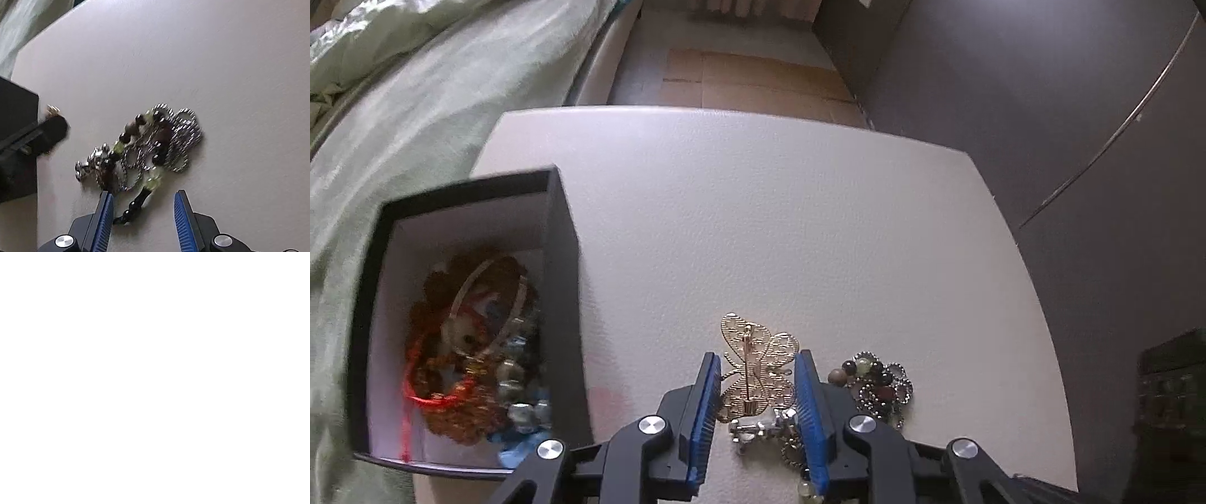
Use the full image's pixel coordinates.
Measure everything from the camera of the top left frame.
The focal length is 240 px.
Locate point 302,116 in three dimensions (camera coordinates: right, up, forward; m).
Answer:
(0.081, 0.006, 0.111)

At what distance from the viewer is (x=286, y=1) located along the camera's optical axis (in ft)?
0.44

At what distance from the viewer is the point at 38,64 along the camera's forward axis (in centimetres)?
28.2

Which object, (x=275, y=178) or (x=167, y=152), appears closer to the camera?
(x=275, y=178)

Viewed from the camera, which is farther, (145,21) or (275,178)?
(145,21)

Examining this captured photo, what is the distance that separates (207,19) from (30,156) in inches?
6.19

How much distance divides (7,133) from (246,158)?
8.39 inches

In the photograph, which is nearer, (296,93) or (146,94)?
(296,93)

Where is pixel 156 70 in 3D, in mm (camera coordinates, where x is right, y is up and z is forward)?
(1, 41, 174)

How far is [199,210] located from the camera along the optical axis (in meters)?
0.13

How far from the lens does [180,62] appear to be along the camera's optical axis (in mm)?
165

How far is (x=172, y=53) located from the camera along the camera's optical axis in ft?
0.56

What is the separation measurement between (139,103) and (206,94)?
0.168 ft

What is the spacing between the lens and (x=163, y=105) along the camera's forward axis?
0.529ft

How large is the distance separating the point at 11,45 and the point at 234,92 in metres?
0.43

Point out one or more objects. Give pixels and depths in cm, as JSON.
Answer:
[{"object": "box", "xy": [12, 107], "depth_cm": 21.7}]

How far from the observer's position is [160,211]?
0.14 metres

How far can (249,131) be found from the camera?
125 mm
